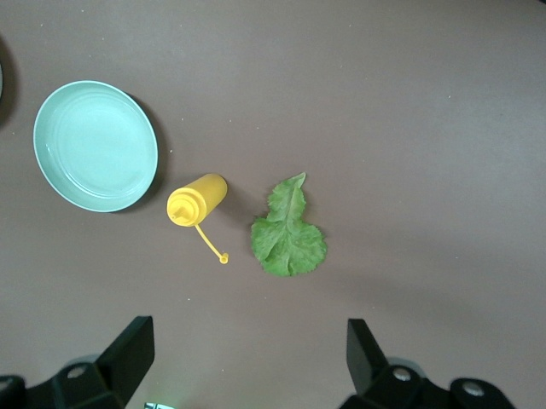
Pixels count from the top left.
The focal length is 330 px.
### Is the surface at (212, 158) less than 800 mm out from the lens? Format: JSON
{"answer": true}

### The surface at (223, 152) closer than 800 mm to the lens? Format: JSON
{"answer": true}

### How far away does the surface at (292, 62) sit from the point where this was shot, in millimeters? Format: JSON
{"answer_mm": 471}

### How far is the surface at (10, 176) from where the picture was taken, in millimeters? Format: JSON
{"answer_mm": 552}

### I'm checking: the surface at (262, 325) further than 960 mm from the camera? Format: JSON
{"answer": false}

### need distance the surface at (262, 325) to the surface at (223, 152)
Measure in millimeters. Format: JSON
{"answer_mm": 304}

